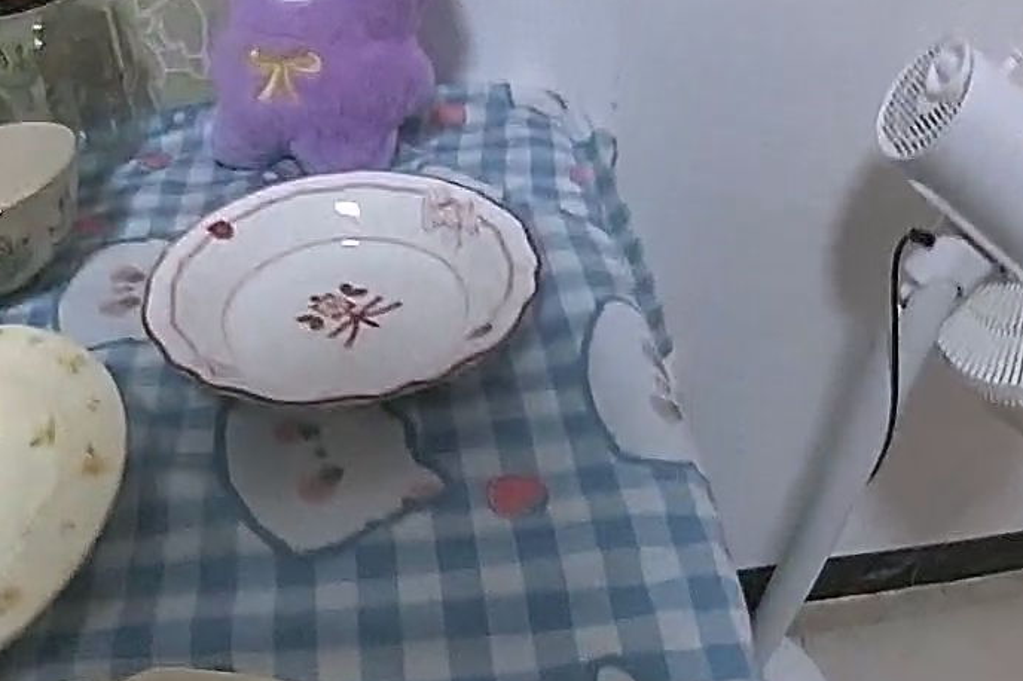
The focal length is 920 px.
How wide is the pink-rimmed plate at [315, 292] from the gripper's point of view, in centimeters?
17.4 centimeters

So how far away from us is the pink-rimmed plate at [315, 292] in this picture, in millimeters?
432 millimeters

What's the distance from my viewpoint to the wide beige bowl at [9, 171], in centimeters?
46.8 centimeters

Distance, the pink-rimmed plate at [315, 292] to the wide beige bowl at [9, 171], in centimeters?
20.5 centimeters

